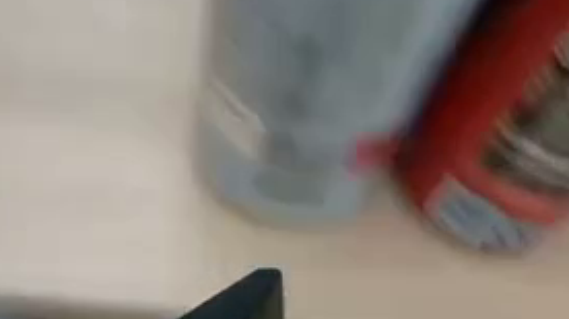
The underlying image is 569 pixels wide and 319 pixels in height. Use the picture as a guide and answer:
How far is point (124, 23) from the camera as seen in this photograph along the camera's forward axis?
226mm

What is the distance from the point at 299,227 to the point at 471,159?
0.179 feet

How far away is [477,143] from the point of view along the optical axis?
162 mm

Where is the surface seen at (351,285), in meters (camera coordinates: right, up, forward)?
(0.019, -0.036, 0.188)

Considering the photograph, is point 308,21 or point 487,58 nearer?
point 308,21

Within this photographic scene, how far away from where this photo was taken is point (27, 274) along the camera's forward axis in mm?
175

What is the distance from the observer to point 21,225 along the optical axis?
0.182 meters

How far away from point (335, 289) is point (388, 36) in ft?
0.281

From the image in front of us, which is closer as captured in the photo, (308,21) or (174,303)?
(308,21)

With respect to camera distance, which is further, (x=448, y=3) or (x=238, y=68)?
(x=238, y=68)

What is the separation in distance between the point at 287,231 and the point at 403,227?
0.036m

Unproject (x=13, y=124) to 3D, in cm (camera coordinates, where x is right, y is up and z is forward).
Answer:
(-7.4, 1.0, 19.9)

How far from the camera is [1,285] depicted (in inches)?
6.78

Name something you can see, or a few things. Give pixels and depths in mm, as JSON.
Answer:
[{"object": "shelf", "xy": [1, 130], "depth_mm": 197}]

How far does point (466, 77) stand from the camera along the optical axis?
15.9cm

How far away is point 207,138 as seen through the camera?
0.591ft

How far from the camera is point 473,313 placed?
0.620 feet
